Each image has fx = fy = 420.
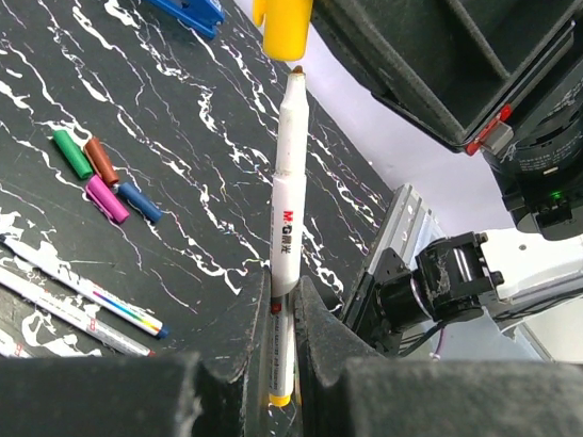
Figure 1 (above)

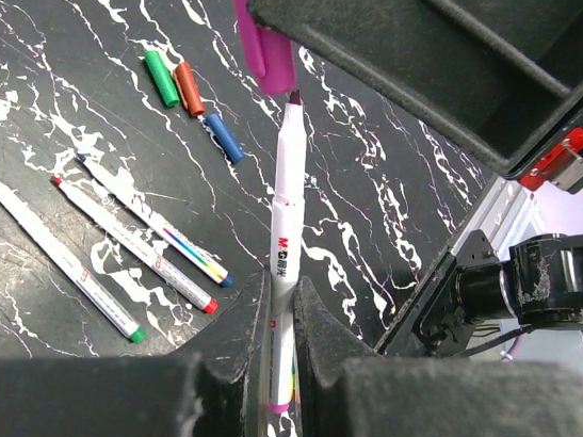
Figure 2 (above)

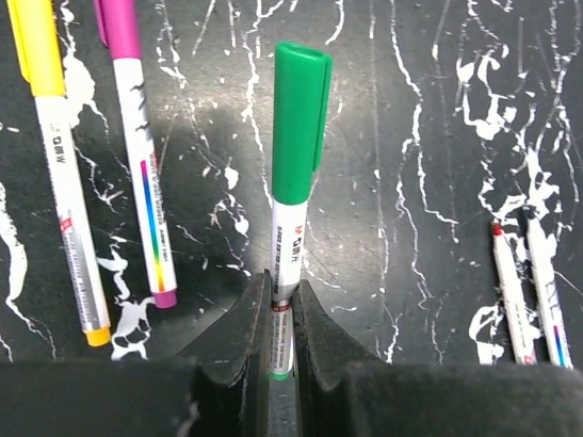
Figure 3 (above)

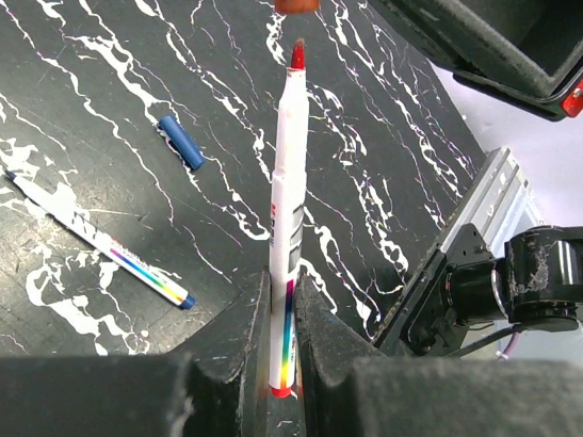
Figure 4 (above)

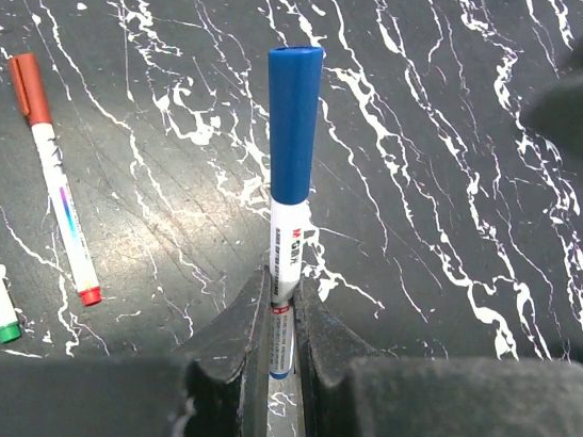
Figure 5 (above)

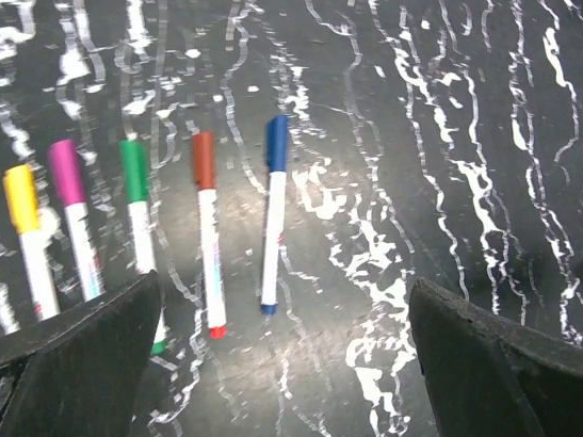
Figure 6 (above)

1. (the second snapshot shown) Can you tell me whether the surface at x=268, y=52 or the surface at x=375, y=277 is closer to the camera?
surface at x=268, y=52
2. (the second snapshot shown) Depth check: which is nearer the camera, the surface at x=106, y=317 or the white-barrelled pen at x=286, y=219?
white-barrelled pen at x=286, y=219
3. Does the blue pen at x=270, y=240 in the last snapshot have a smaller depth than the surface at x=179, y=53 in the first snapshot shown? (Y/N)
Y.
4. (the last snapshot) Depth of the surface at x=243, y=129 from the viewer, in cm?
30.2
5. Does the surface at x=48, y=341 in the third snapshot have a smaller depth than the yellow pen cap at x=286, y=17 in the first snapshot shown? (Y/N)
N.
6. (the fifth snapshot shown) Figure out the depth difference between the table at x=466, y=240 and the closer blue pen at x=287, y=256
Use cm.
20.7
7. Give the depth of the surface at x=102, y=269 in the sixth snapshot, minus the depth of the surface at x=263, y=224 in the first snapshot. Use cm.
-18.5
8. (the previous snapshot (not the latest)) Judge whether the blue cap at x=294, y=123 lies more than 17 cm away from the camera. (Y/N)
N.
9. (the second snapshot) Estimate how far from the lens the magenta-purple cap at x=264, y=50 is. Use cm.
10.4
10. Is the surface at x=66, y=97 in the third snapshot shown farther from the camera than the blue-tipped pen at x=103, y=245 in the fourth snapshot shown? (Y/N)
N.
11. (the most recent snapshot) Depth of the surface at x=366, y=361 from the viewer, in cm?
30.8
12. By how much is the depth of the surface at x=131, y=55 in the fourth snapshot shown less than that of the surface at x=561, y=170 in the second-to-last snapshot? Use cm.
9.1
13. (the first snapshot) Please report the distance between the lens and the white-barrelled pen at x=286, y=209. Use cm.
12.6
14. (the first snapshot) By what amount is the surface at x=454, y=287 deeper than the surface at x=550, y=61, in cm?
29.4
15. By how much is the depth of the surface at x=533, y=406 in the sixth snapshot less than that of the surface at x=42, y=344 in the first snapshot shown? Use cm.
19.2
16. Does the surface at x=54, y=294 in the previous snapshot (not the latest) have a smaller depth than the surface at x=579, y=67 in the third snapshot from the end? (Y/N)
N.
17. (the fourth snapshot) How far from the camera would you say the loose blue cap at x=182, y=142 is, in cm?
30.3
